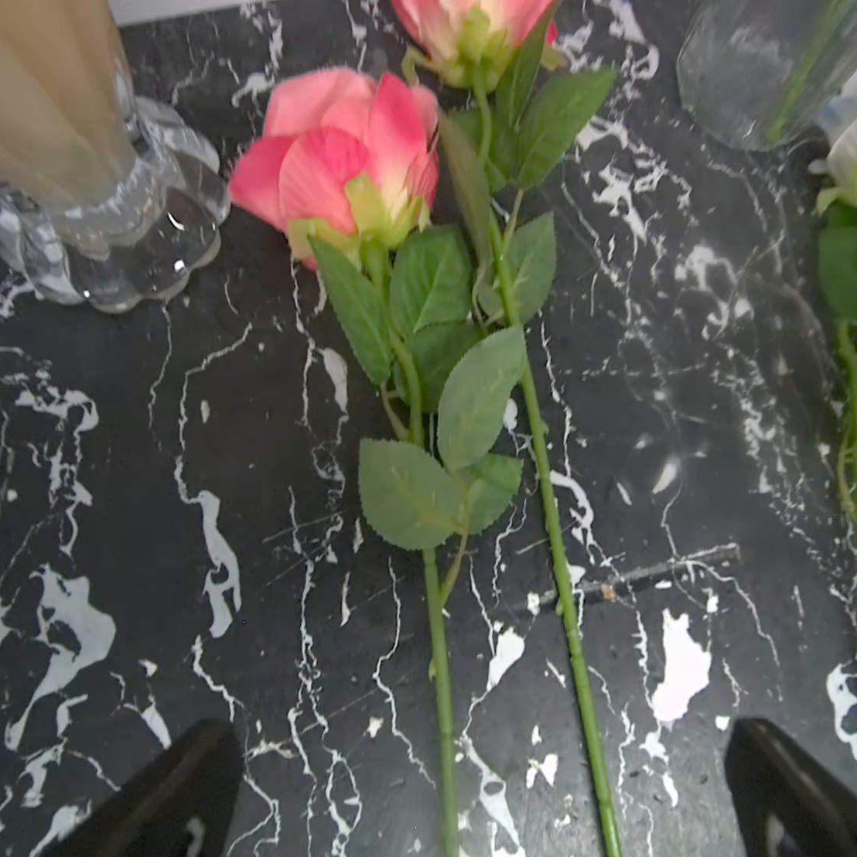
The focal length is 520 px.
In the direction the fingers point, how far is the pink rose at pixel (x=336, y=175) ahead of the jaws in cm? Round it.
16 cm.

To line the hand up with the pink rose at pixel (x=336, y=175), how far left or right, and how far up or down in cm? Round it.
Left 6 cm, up 9 cm.

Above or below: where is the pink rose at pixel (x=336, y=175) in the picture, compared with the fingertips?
Above.

